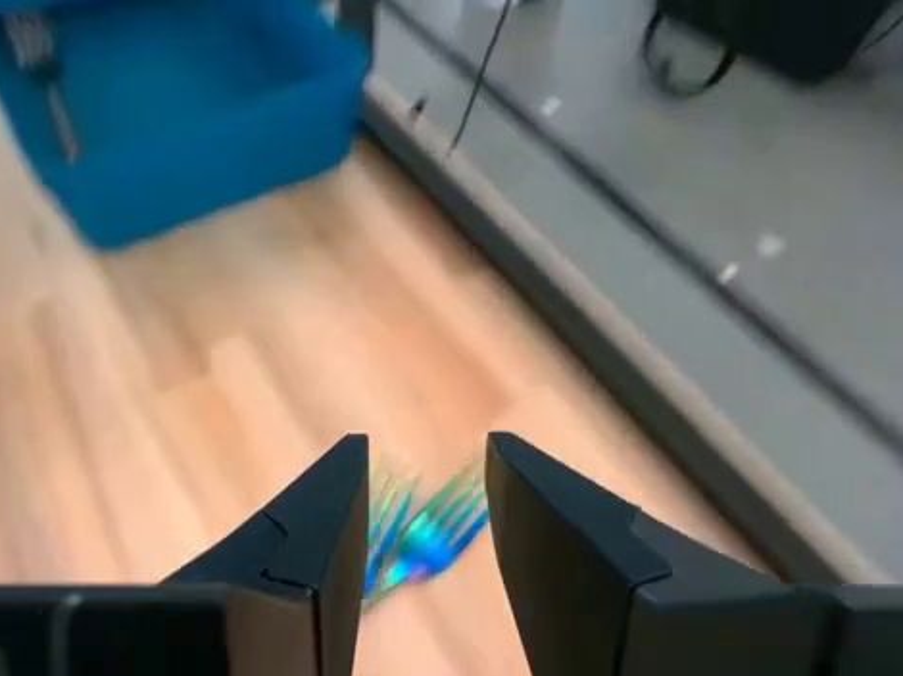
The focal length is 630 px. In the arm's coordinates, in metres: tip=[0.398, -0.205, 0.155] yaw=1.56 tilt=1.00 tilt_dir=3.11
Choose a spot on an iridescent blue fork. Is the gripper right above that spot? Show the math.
Iridescent blue fork: at (439, 536)
Going straight down, the gripper lands at: (387, 647)
Gap right in the image ≈ 0.022 m
Gap up in the image ≈ 0.042 m
Image right, in the arm's axes = (cos(yaw), sin(yaw)) = (cos(1.56), sin(1.56)) = (0.011, 1.000)
Image up, in the arm's axes = (-sin(yaw), cos(yaw)) = (-1.000, 0.011)
Move = gap right · image right + gap up · image up = 0.022 · (0.011, 1.000) + 0.042 · (-1.000, 0.011) = (-0.042, 0.022) m
Goal = tip + move = (0.398, -0.205) + (-0.042, 0.022) = (0.356, -0.183) m
Distance to move = √((-0.042)² + 0.022²) = 0.047 m
Lined up (within 0.02 m)? 0.047 ≥ 0.02, so no
